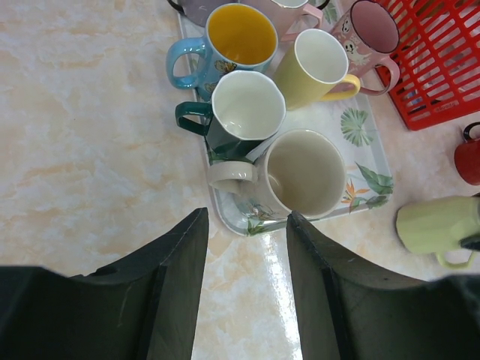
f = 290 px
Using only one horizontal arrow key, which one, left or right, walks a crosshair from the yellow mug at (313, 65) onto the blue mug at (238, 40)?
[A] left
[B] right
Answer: A
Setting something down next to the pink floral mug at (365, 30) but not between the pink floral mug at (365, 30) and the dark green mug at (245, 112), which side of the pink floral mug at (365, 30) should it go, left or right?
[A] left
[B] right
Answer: B
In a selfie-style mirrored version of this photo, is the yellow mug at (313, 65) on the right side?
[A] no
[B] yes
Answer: A
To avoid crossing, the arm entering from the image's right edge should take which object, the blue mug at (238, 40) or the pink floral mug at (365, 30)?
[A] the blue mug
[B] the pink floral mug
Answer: B
